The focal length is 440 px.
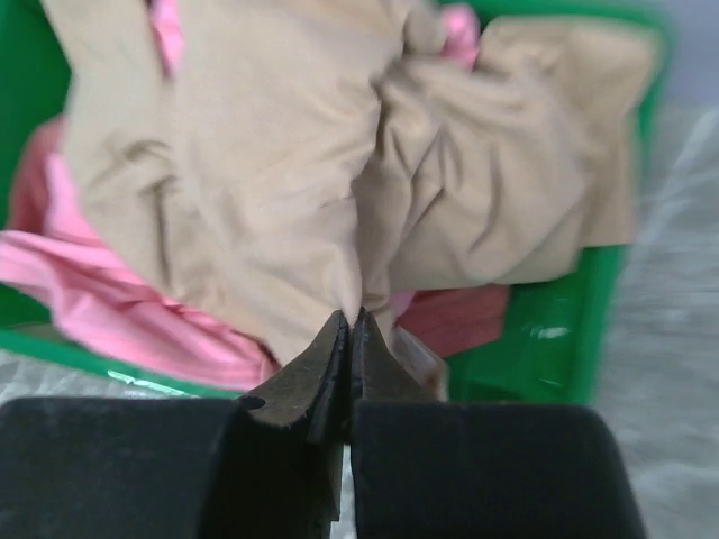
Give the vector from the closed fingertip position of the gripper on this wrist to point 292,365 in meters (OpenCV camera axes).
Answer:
(-0.011, 0.003, -0.054)

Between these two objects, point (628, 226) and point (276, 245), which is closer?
point (276, 245)

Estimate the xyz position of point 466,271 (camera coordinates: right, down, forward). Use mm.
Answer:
(50, 2, 225)

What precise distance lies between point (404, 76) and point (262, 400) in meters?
0.16

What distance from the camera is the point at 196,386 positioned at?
225 mm

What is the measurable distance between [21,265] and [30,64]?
0.13 m

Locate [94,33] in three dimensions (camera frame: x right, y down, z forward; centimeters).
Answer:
(-15.0, -12.9, 24.0)

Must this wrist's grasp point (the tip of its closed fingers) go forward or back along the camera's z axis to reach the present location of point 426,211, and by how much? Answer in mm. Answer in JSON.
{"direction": "forward", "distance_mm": 66}

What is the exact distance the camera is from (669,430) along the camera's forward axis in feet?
0.86

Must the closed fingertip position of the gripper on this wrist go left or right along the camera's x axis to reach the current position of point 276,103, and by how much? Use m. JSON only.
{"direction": "left", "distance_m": 0.033}

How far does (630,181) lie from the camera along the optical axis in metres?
0.20

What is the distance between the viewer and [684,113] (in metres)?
0.27

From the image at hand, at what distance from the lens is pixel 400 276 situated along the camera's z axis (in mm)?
233

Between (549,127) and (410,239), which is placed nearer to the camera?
(549,127)

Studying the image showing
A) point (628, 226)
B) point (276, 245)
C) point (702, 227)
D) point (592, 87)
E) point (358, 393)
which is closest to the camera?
point (358, 393)

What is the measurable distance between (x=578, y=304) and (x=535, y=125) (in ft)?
0.32

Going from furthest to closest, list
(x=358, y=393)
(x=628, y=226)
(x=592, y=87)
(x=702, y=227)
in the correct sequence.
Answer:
(x=702, y=227)
(x=592, y=87)
(x=628, y=226)
(x=358, y=393)

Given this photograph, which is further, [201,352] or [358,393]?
[201,352]

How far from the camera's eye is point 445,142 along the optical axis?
0.638 ft

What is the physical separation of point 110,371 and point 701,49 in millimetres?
364

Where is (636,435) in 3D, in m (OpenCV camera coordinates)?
(0.162, 0.102, 0.265)

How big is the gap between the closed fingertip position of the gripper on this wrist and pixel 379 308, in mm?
41

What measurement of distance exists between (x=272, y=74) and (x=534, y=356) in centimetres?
20.7

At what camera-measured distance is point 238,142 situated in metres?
0.19

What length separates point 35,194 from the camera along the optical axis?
27.3 centimetres

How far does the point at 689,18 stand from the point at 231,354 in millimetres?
294

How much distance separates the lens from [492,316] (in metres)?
0.26
